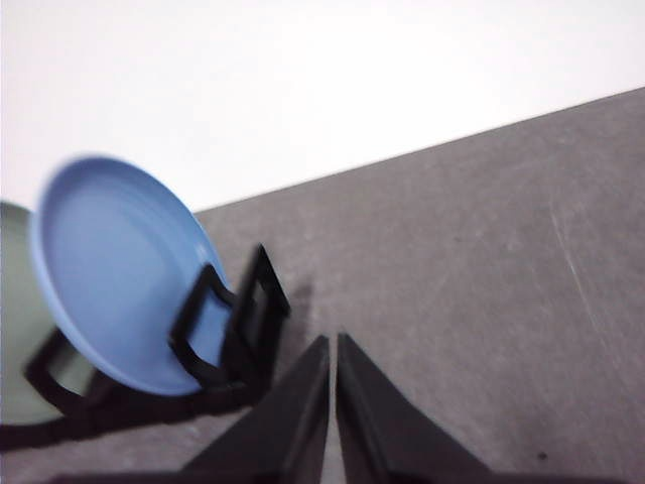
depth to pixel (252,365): 34 cm
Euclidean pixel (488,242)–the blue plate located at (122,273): 34 cm
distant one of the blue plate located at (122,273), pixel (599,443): the blue plate located at (122,273)
